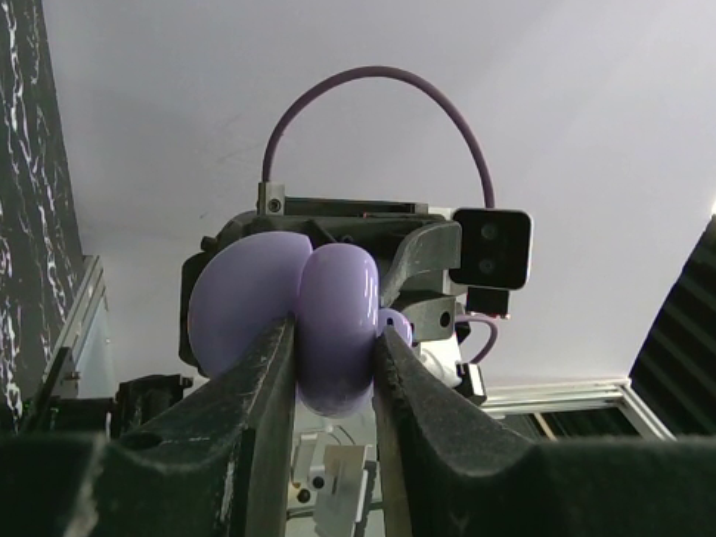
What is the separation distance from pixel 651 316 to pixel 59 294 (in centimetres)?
92.8

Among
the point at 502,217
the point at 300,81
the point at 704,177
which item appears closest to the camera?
the point at 502,217

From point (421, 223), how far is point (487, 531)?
0.743 ft

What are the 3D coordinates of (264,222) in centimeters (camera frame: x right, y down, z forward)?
(-3.8, -1.9, 23.4)

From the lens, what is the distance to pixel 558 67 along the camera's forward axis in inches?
29.45

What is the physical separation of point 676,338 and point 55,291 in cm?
253.6

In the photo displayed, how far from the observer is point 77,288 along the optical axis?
2.299ft

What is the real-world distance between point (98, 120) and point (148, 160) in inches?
2.94

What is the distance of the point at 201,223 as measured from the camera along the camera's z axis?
2.576ft

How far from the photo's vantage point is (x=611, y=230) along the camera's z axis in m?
0.900

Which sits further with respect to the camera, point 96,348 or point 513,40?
point 96,348

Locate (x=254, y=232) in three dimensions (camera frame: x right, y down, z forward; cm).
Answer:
(-4.2, -1.5, 23.6)

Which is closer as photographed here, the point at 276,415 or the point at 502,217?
the point at 276,415

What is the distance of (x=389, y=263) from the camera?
0.241 meters

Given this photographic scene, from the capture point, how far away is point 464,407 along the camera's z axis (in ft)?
0.295

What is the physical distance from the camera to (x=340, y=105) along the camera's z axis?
28.73 inches

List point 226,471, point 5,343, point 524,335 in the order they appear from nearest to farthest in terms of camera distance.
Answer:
1. point 226,471
2. point 5,343
3. point 524,335

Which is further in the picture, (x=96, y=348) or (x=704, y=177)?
(x=704, y=177)

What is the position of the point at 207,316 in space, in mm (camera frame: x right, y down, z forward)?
(-38, 12, 147)

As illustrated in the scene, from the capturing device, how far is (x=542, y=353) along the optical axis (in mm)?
1020

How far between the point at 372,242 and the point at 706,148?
2.599 feet

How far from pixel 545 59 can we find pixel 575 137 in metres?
0.124

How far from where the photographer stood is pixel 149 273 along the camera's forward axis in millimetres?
815
